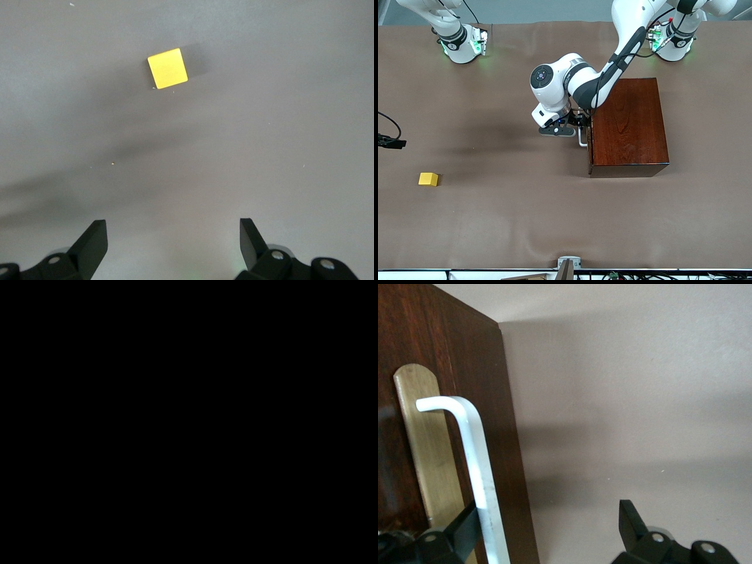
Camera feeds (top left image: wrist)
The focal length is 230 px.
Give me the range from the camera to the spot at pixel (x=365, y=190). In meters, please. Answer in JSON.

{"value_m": 0.505}

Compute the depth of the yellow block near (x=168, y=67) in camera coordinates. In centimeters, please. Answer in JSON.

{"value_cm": 34.2}

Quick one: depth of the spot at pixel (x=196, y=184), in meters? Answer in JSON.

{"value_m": 0.481}

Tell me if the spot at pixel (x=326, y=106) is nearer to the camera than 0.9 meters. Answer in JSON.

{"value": true}

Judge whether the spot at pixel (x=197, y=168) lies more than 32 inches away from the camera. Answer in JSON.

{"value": false}

